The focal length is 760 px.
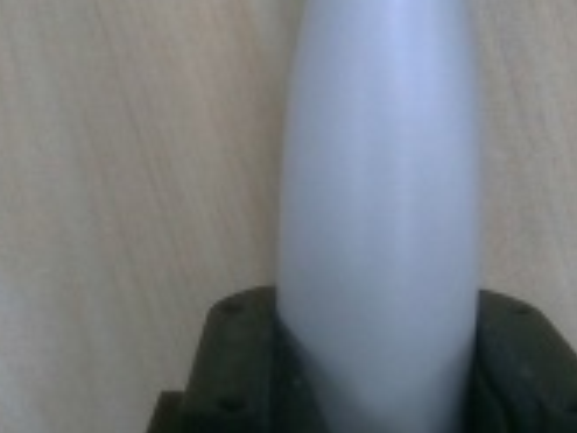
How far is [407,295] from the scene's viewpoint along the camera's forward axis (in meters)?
0.082

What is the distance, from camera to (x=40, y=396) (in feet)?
0.380

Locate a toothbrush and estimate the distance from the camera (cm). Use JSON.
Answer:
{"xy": [379, 281], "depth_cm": 8.2}

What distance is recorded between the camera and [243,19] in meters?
0.111

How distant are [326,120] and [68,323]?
55mm

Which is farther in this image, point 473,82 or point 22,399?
point 22,399

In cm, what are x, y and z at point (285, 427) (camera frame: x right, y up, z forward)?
(0.0, -2.3, 8.2)

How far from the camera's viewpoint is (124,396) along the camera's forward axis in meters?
0.116

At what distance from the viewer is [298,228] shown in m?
0.086

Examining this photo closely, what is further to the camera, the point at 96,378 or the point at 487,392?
the point at 96,378

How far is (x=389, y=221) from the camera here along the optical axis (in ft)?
0.270

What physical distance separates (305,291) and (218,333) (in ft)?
0.037

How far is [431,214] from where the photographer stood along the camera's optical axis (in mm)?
83

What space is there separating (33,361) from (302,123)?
0.195 ft

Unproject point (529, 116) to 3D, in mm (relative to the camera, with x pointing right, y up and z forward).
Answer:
(35, 14, 113)

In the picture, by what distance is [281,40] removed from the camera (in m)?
0.111

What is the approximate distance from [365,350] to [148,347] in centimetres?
4.5
